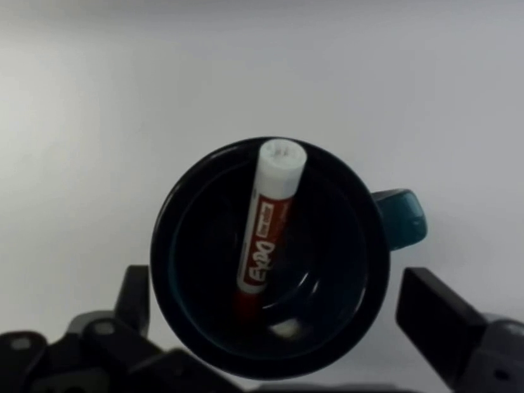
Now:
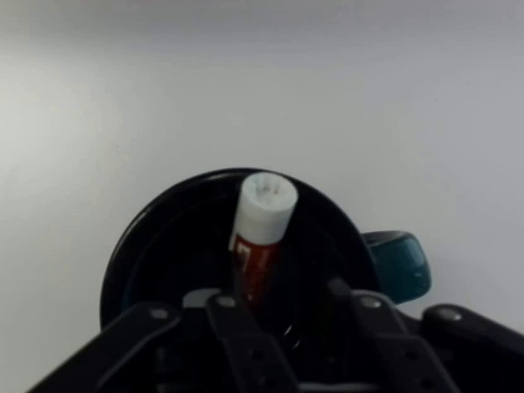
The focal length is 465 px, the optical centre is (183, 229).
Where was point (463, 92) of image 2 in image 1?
[455, 65]
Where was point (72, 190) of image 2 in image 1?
[106, 163]
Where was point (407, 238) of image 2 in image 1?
[406, 193]
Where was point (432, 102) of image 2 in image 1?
[428, 75]
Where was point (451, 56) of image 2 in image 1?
[445, 32]
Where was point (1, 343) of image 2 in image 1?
[48, 301]
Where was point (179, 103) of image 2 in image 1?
[200, 82]
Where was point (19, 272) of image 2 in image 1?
[62, 238]
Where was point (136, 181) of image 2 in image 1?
[164, 153]
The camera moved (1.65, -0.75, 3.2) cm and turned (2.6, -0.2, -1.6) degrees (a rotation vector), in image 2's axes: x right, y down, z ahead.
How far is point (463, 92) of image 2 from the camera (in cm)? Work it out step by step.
Match in image 1: (455, 65)
Lens distortion: small
Without the rotation = (455, 65) rotated by (-2.6, 0.2, 1.6) degrees = (457, 96)
Shift in x = 457 - 463 = -6 px, too small to triangulate
Depth ≈ 25.2 cm
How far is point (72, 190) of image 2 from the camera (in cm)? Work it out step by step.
Match in image 1: (106, 163)
Lens distortion: small
Without the rotation = (106, 163) rotated by (-2.6, 0.2, 1.6) degrees = (110, 182)
Shift in x = 110 - 72 = 38 px
Pixels from centre = 110 - 183 = -73 px
Depth = (focal length × move right - pixels from centre × move ahead) / shift = (465 × 1.65 - (-73) × 3.2) / 38 = (767.25 - (-233.6)) / 38 = 1000.85 / 38 = 26.3 cm
